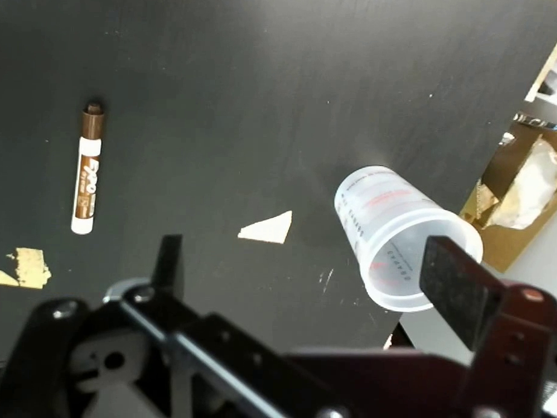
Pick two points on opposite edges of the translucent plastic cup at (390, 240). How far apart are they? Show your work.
Physical size ≈ 7.9 cm
Edges: (359, 271), (432, 200)
Size in the image = √((432 − 359)² + (271 − 200)²) = 102 px
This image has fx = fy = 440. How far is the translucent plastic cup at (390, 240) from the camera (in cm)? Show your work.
Distance = focal length × physical size / size in the image = 440 × 7.9 / 102 = 34.1 cm
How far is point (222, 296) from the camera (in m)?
0.486
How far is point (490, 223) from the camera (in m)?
1.010
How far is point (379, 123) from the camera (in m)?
0.401
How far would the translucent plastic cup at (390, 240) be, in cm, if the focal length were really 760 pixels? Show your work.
Distance = focal length × physical size / size in the image = 760 × 7.9 / 102 = 58.9 cm
